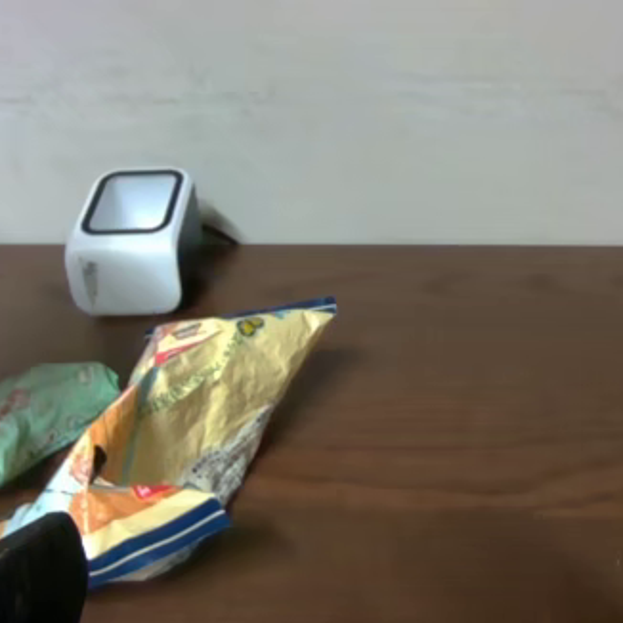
finger-to-snack bag @ (171, 455) gap: 259 millimeters
approach-axis distance from fingertips to the teal packet: 209 millimeters
the teal packet lateral offset from jaws: 205 millimeters left
